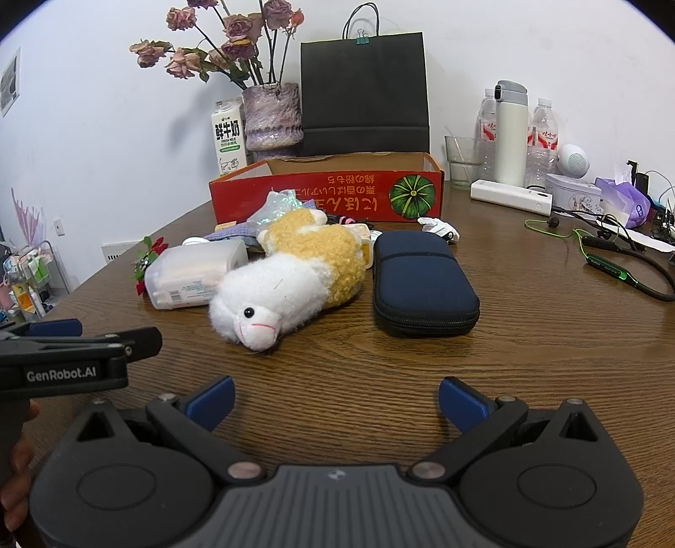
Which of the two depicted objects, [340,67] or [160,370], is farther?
[340,67]

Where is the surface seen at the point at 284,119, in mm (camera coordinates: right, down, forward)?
(-113, -385, 570)

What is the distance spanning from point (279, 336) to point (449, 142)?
54.6 centimetres

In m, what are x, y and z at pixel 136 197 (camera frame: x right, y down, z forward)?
(-0.700, -0.369, 0.880)

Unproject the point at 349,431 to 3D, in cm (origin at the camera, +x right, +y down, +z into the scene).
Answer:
(0.6, 6.5, 15.0)

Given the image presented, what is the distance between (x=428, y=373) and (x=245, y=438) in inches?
4.36

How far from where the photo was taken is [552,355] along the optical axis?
0.177 meters

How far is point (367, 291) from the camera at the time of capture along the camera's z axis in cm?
25.8

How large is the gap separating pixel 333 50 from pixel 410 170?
0.990 ft

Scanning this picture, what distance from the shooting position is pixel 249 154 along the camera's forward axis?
2.157 ft

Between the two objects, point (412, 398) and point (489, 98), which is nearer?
point (412, 398)

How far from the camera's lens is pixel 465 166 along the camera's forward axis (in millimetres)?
542

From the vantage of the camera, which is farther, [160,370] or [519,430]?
[160,370]

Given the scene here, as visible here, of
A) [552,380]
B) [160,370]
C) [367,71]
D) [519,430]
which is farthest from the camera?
[367,71]

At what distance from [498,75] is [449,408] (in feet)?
2.438

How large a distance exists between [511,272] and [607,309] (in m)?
0.107

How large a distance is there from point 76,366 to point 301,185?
0.352 m

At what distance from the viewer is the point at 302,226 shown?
238 mm

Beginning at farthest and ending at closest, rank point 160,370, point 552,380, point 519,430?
point 160,370 > point 552,380 > point 519,430

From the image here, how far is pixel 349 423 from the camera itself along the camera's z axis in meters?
0.155

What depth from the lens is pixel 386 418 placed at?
0.154m

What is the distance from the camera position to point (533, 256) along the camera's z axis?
30.3cm

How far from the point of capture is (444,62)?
515 mm
